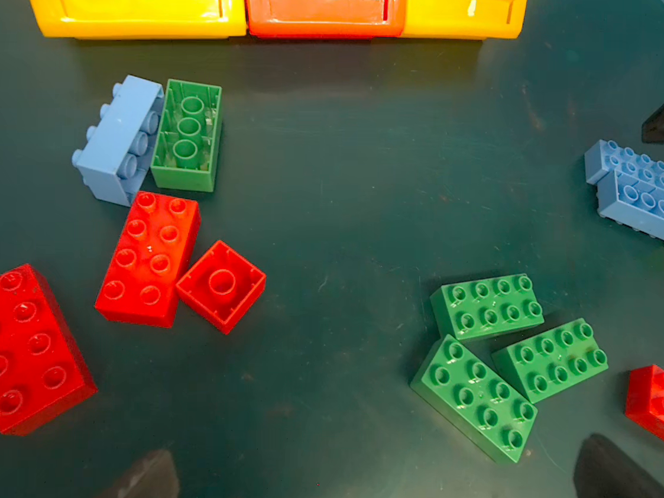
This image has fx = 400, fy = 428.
After a quarter turn clockwise, is the green brick @ <457, 384> above or below the light blue lego @ <114, 159>? below
To carry something from the green brick @ <457, 384> over to the light blue lego @ <114, 159>, which direction in the camera image does the arm travel, left or right? left
